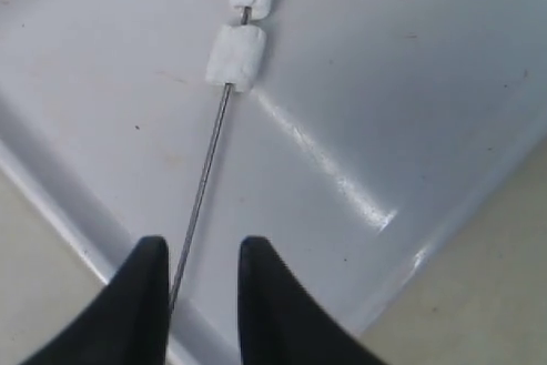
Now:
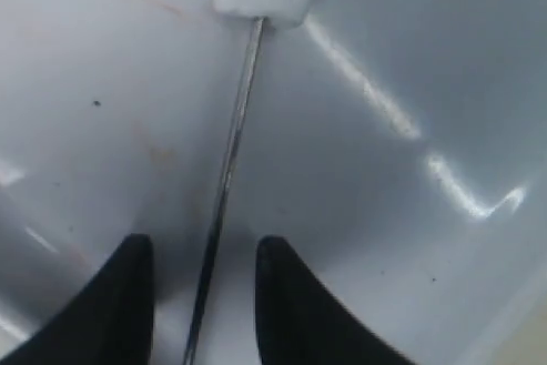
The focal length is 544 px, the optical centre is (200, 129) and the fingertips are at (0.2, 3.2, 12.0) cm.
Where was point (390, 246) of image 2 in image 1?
[308, 235]
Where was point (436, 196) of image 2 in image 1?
[342, 205]
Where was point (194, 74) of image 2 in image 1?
[188, 116]
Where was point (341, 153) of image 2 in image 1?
[275, 171]
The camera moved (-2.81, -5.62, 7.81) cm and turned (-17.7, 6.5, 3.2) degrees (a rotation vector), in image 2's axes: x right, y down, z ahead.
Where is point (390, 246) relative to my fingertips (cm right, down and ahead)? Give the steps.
Match in image 1: (308, 235)
Lens distortion: small
Without the rotation = (308, 235) rotated by (17.7, -6.5, -3.2) degrees = (245, 61)
Shift in y = 61 - 246 = -185 px
Pixels from centre = 61 - 129 = -68 px
Depth = (focal length * move down - pixels from centre * move ahead) / shift = (544 * (-5.62) - (-68) * 7.81) / (-185) = (-3057.28 - (-531.08)) / (-185) = -2526.2 / (-185) = 13.7 cm
Right of the camera = (x - centre x) * depth / focal length = (390 - 200) * 13.7 / 544 = 4.8 cm
Down from the camera = (y - centre y) * depth / focal length = (246 - 129) * 13.7 / 544 = 2.9 cm
From the fingertips = (right, down, depth) - fingertips = (4.8, 2.9, 13.7) - (0.2, 3.2, 12.0) = (4.6, -0.3, 1.7) cm
If I closed now, would that point be between the fingertips? no
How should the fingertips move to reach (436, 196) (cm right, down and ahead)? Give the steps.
Match in image 1: (342, 205)
Lens distortion: small
Without the rotation = (342, 205) rotated by (17.7, -6.5, -3.2) degrees = (277, 29)
Shift in y = 29 - 196 = -167 px
Pixels from centre = 29 - 129 = -100 px
Depth = (focal length * move down - pixels from centre * move ahead) / shift = (544 * (-5.62) - (-100) * 7.81) / (-167) = (-3057.28 - (-781)) / (-167) = -2276.28 / (-167) = 13.6 cm
Right of the camera = (x - centre x) * depth / focal length = (436 - 200) * 13.6 / 544 = 5.9 cm
Down from the camera = (y - centre y) * depth / focal length = (196 - 129) * 13.6 / 544 = 1.7 cm
From the fingertips = (right, down, depth) - fingertips = (5.9, 1.7, 13.6) - (0.2, 3.2, 12.0) = (5.7, -1.5, 1.6) cm
If I closed now, would that point be between the fingertips? no
